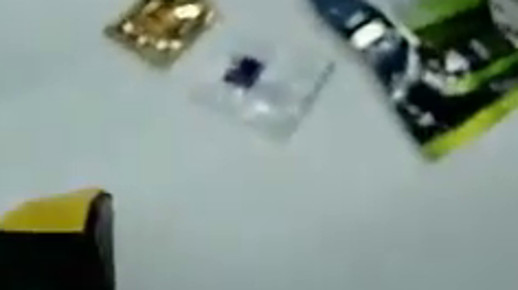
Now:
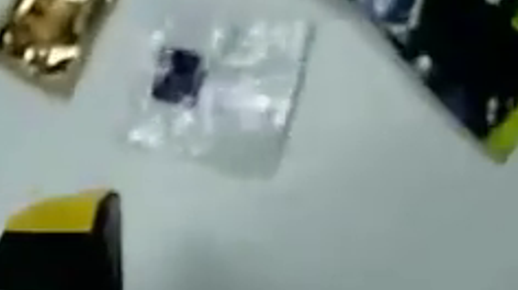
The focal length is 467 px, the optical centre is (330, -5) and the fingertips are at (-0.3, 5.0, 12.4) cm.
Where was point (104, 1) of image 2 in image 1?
[203, 21]
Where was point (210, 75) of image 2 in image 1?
[262, 75]
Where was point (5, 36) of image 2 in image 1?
[125, 25]
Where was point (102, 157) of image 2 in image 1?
[177, 113]
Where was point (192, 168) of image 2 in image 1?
[237, 128]
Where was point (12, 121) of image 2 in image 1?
[118, 81]
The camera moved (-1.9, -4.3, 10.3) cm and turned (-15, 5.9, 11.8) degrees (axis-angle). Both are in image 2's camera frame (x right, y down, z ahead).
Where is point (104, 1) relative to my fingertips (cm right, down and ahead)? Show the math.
Match in image 1: (203, 21)
Lens distortion: large, but it mostly cancels out here
Without the rotation = (203, 21) rotated by (15, -5.9, -11.8) degrees = (143, -71)
Parallax in y = -71 - 1 = -72 px
Pixels from centre = -71 - (-5) = -66 px
Depth = (focal length * move down - pixels from centre * move ahead) / parallax = (467 * (-4.3) - (-66) * 10.3) / (-72) = (-2008.1 - (-679.8)) / (-72) = -1328.3 / (-72) = 18.4 cm
Right of the camera ≈ -9.7 cm
Down from the camera ≈ 0.2 cm
Offset = (right, down, depth) - fingertips = (-9.7, 0.2, 18.4) - (-0.3, 5.0, 12.4) = (-9.4, -4.8, 6.0) cm
Between the fingers? no
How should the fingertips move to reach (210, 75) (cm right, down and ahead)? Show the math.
Match in image 1: (262, 75)
Lens distortion: small
Without the rotation = (262, 75) rotated by (15, -5.9, -11.8) degrees = (219, -30)
Parallax in y = -30 - 75 = -105 px
Pixels from centre = -30 - (-5) = -25 px
Depth = (focal length * move down - pixels from centre * move ahead) / parallax = (467 * (-4.3) - (-25) * 10.3) / (-105) = (-2008.1 - (-257.5)) / (-105) = -1750.6 / (-105) = 16.7 cm
Right of the camera ≈ -4.4 cm
Down from the camera ≈ 3.0 cm
Offset = (right, down, depth) - fingertips = (-4.4, 3.0, 16.7) - (-0.3, 5.0, 12.4) = (-4.1, -2.0, 4.3) cm
Between the fingers? no
